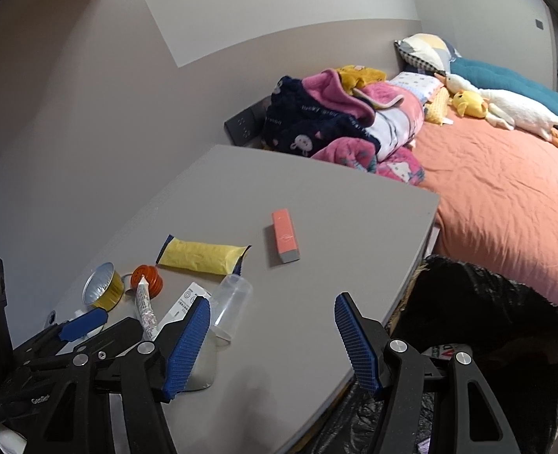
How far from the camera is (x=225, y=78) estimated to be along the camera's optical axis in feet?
1.624

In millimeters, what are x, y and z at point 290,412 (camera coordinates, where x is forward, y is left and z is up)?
(152, -11, -150)

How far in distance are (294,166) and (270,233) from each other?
5.56 inches

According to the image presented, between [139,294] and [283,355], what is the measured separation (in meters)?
0.168

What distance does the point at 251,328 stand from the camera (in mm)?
216

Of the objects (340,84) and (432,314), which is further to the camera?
(340,84)

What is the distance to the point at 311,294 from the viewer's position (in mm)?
224

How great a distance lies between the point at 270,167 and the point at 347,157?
0.141 metres

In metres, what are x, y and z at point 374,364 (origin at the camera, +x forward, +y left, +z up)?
(0.067, -0.033, -0.046)

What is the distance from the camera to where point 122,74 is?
12.74 inches

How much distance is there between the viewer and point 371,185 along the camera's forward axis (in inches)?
11.83

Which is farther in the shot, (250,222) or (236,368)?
(250,222)

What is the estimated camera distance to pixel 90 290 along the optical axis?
0.969 feet

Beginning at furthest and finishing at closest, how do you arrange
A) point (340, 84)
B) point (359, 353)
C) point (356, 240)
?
point (340, 84), point (356, 240), point (359, 353)

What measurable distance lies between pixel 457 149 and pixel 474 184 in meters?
0.210

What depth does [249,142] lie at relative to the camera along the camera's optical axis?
613mm

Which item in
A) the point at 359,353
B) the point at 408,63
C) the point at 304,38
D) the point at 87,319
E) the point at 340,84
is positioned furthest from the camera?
the point at 408,63

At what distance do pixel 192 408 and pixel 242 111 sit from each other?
615 mm

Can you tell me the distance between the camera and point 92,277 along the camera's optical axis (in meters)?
0.305

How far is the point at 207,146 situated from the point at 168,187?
0.455 feet

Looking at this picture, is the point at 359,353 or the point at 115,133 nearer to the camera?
the point at 359,353

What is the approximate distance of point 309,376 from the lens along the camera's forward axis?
171 millimetres

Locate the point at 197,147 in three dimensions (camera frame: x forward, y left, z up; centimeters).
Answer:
(52.0, 19.0, 18.8)
